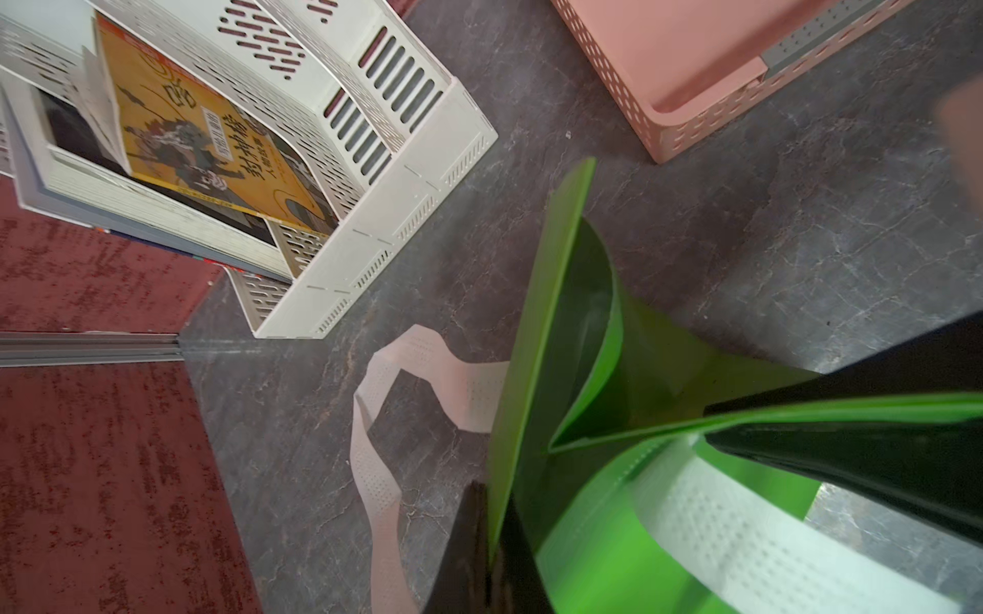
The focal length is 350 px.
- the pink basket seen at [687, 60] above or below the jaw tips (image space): above
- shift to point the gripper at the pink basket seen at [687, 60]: 17 centimeters to the right, 13 centimeters up
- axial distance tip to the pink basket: 29 centimeters
